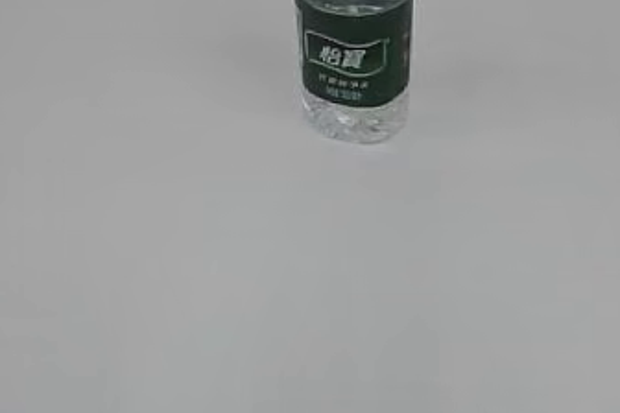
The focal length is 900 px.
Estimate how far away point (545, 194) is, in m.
0.49
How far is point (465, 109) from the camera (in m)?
0.53
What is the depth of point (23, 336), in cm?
39.8
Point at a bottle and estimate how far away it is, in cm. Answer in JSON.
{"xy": [355, 35], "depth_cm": 44.5}
